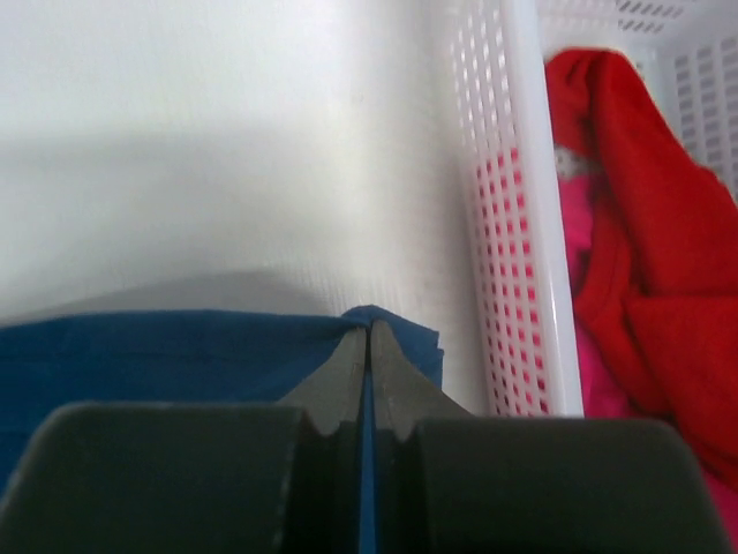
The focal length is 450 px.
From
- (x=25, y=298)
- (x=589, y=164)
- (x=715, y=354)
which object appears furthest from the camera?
(x=589, y=164)

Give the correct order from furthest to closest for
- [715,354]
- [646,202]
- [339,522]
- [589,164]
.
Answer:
[589,164] → [646,202] → [715,354] → [339,522]

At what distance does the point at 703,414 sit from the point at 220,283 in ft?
0.896

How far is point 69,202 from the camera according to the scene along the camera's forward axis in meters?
0.209

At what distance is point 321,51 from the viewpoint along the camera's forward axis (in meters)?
0.253

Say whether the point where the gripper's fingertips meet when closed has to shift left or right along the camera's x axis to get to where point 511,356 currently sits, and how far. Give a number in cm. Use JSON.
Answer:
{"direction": "right", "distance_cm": 7.6}

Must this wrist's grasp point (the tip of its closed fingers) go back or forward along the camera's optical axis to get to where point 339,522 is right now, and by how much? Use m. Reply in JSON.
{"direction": "back", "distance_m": 0.084}

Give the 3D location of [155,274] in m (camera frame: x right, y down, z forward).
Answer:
(-0.107, -0.004, 0.222)

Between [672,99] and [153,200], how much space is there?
1.231 ft

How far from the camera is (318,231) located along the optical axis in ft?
0.829

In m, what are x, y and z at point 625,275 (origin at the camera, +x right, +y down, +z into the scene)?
(0.154, -0.005, 0.270)

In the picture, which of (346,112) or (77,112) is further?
(346,112)

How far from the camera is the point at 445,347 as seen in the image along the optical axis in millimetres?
282

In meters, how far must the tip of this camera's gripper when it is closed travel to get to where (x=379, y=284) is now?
0.118

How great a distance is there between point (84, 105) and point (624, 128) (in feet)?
1.020

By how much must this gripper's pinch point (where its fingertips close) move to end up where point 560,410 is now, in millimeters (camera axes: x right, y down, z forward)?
(79, 34, 33)

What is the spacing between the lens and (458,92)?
26.6cm

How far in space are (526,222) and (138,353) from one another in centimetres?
18.5

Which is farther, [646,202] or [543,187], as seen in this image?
[646,202]

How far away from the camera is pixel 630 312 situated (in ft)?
0.867

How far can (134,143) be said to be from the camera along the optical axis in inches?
8.61

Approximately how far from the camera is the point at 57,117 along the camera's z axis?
207mm

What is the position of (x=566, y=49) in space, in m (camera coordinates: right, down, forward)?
(0.133, -0.158, 0.301)

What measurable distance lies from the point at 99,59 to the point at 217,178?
0.247ft

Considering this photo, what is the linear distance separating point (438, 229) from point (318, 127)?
94 mm

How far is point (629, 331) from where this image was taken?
27.1 cm

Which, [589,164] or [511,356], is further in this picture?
[589,164]
